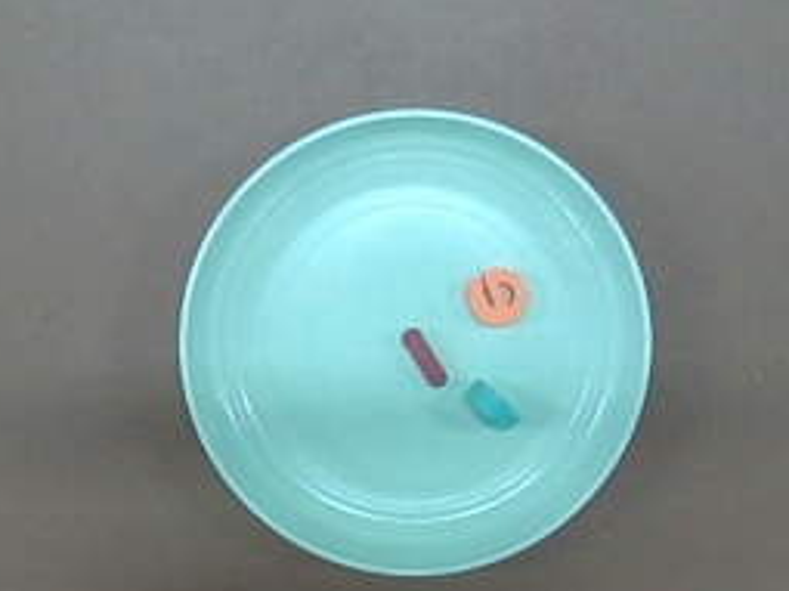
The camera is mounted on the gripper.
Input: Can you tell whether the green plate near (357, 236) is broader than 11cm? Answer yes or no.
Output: yes
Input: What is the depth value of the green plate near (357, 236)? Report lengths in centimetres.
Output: 51.2
